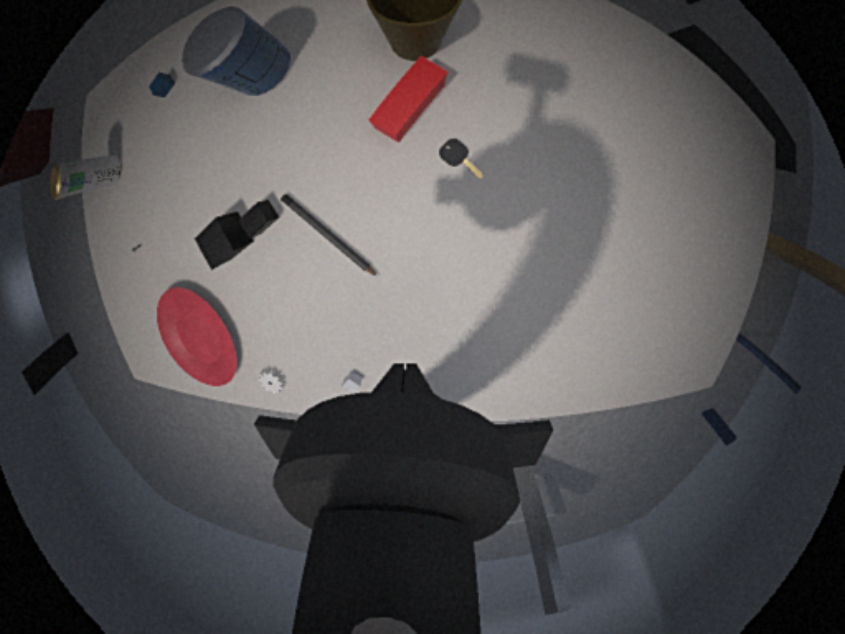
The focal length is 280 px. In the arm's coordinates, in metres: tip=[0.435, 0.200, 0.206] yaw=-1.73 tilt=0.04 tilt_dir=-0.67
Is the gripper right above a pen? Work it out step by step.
Pen: at (327, 233)
Going straight down, the gripper lands at: (413, 262)
Offset right in the image ≈ -0.093 m
Offset up in the image ≈ 0.040 m
Image right, in the arm's axes = (cos(yaw), sin(yaw)) = (cos(-1.73), sin(-1.73)) = (-0.159, -0.987)
Image up, in the arm's axes = (-sin(yaw), cos(yaw)) = (0.987, -0.159)
Move = offset right × image right + offset up × image up = -0.093 × (-0.159, -0.987) + 0.040 × (0.987, -0.159) = (0.054, 0.085) m
New position = tip + move = (0.435, 0.200) + (0.054, 0.085) = (0.489, 0.285) m
Distance to move = √(0.054² + 0.085²) = 0.101 m
Lined up (within 0.02 m)? 0.101 ≥ 0.02, so no
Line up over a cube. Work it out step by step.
Cube: at (352, 382)
Going straight down, the gripper lands at: (413, 262)
Offset right in the image ≈ -0.087 m
Offset up in the image ≈ -0.157 m
Image right, in the arm's axes = (cos(yaw), sin(yaw)) = (cos(-1.73), sin(-1.73)) = (-0.159, -0.987)
Image up, in the arm's axes = (-sin(yaw), cos(yaw)) = (0.987, -0.159)
Move = offset right × image right + offset up × image up = -0.087 × (-0.159, -0.987) + (-0.157) × (0.987, -0.159) = (-0.141, 0.111) m
New position = tip + move = (0.435, 0.200) + (-0.141, 0.111) = (0.294, 0.311) m
Distance to move = √((-0.141)² + 0.111²) = 0.179 m
Lined up to begin with (within 0.02 m)? 0.179 ≥ 0.02, so no
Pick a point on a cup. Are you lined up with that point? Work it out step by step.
Cup: at (415, 35)
Going straight down, the gripper lands at: (413, 262)
Offset right in the image ≈ 0.005 m
Offset up in the image ≈ 0.225 m
Image right, in the arm's axes = (cos(yaw), sin(yaw)) = (cos(-1.73), sin(-1.73)) = (-0.159, -0.987)
Image up, in the arm's axes = (-sin(yaw), cos(yaw)) = (0.987, -0.159)
Move = offset right × image right + offset up × image up = 0.005 × (-0.159, -0.987) + 0.225 × (0.987, -0.159) = (0.221, -0.041) m
New position = tip + move = (0.435, 0.200) + (0.221, -0.041) = (0.656, 0.159) m
Distance to move = √(0.221² + (-0.041)²) = 0.225 m
Lined up (within 0.02 m)? 0.225 ≥ 0.02, so no
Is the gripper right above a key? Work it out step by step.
Key: at (457, 156)
Going straight down, the gripper lands at: (413, 262)
Offset right in the image ≈ 0.049 m
Offset up in the image ≈ 0.119 m
Image right, in the arm's axes = (cos(yaw), sin(yaw)) = (cos(-1.73), sin(-1.73)) = (-0.159, -0.987)
Image up, in the arm's axes = (-sin(yaw), cos(yaw)) = (0.987, -0.159)
Move = offset right × image right + offset up × image up = 0.049 × (-0.159, -0.987) + 0.119 × (0.987, -0.159) = (0.110, -0.067) m
New position = tip + move = (0.435, 0.200) + (0.110, -0.067) = (0.545, 0.133) m
Distance to move = √(0.110² + (-0.067)²) = 0.129 m
Lined up (within 0.02 m)? 0.129 ≥ 0.02, so no
